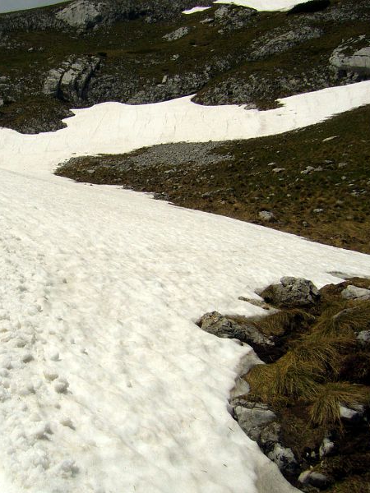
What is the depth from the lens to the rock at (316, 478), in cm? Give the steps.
Opposite edges: (298, 476), (330, 483)
True span parallel to the image plane ≈ 21.5 cm
Span in pixels = √((330 − 298)² + (483 − 476)²) = 33 px
Focal length ≈ 660 px
Depth = focal length × true span / span in pixels = 660 × 21.5 / 33 = 430.0 cm
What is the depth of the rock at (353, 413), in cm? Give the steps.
Opposite edges: (338, 413), (364, 413)
True span parallel to the image plane ≈ 22.1 cm
Span in pixels = 364 − 338 = 26 px
Depth = focal length × true span / span in pixels = 660 × 22.1 / 26 = 561.0 cm
